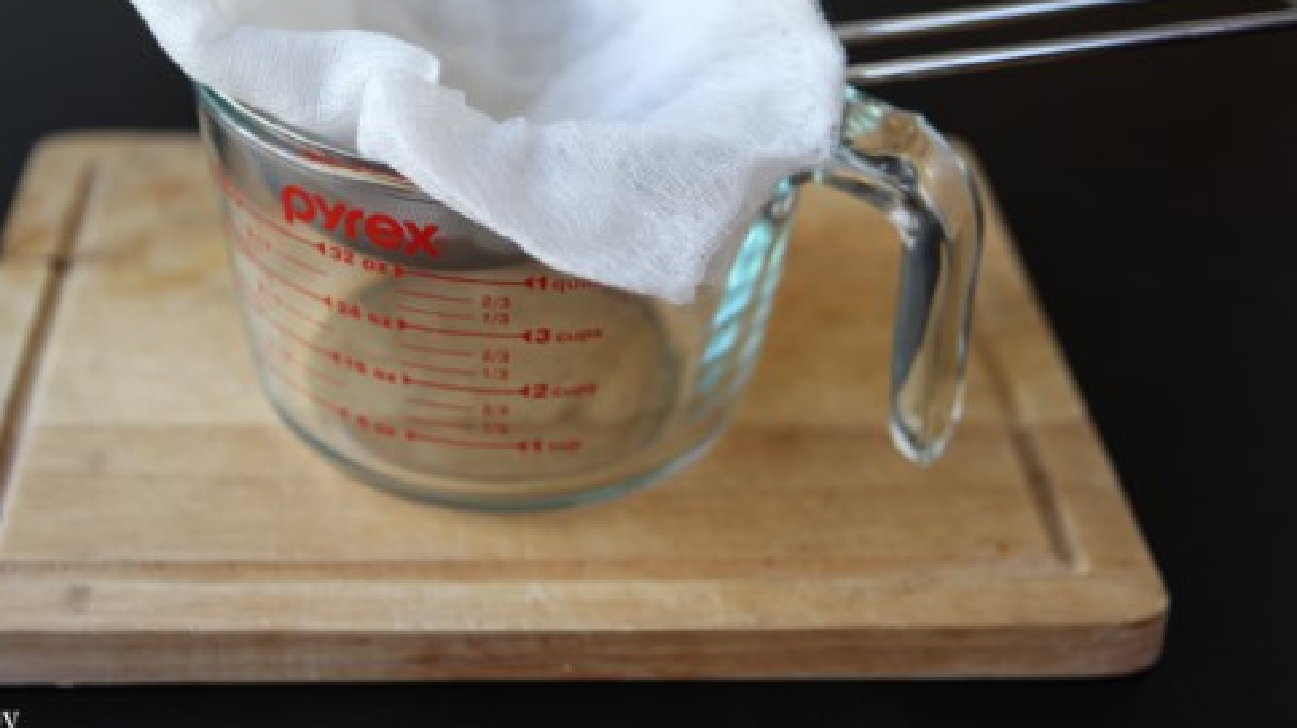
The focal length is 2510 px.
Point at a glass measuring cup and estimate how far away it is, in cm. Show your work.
Location: (543, 339)
Endpoints: (248, 323), (968, 318)
Apparent size = √((968 − 248)² + (323 − 318)²) = 720 px
Physical size ≈ 18.6 cm
Distance from the camera = focal length × physical size ÷ apparent size = 2510 × 18.6 ÷ 720 = 64.8 cm
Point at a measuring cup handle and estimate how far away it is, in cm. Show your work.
Location: (925, 261)
Endpoints: (895, 108), (941, 452)
Apparent size = √((941 − 895)² + (452 − 108)²) = 347 px
Physical size ≈ 8.7 cm
Distance from the camera = focal length × physical size ÷ apparent size = 2510 × 8.7 ÷ 347 = 62.9 cm
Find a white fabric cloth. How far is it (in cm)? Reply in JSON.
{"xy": [514, 9], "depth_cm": 71.0}
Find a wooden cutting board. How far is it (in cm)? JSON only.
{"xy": [353, 576], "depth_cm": 65.0}
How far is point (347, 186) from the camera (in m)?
0.61
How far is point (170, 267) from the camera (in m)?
0.76
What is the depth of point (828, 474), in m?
0.69
